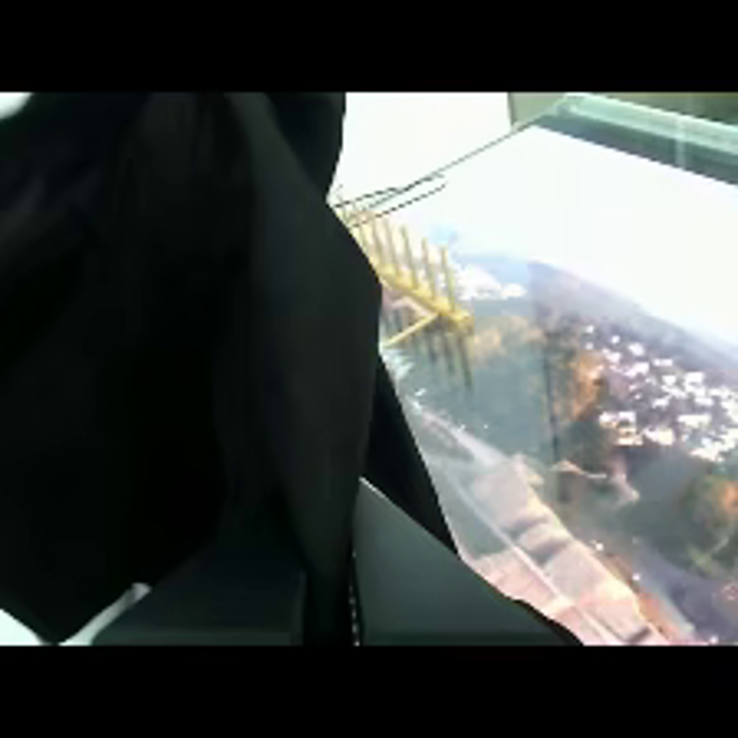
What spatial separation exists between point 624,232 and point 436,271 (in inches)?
9.62

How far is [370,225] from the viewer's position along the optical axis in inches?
46.14

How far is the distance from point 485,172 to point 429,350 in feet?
1.586

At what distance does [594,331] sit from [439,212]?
41.7 cm

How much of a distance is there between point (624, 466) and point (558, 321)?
249 mm

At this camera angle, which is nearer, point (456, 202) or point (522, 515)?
point (522, 515)

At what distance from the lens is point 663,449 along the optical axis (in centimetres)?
67.8

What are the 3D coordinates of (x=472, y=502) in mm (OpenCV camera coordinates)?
(141, 87, 699)

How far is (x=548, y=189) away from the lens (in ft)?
3.716

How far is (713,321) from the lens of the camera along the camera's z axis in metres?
0.799

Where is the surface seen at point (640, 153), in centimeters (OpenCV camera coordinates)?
(48.0, -38.4, 113.7)

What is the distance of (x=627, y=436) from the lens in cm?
69.9

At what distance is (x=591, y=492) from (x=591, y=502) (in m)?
0.012

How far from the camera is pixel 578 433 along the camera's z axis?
2.378ft

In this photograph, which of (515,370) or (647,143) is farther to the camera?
(647,143)

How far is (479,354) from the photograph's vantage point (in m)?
0.866

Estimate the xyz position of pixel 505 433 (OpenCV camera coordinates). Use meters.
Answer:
(0.185, 0.025, 0.753)

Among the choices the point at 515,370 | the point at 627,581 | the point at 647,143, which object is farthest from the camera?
the point at 647,143

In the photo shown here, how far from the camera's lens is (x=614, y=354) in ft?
2.618

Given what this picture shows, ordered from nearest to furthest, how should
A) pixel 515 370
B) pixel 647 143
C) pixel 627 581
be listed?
pixel 627 581, pixel 515 370, pixel 647 143

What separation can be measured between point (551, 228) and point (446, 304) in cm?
20.7

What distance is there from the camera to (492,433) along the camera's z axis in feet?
2.490

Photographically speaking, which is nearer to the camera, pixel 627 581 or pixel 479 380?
pixel 627 581
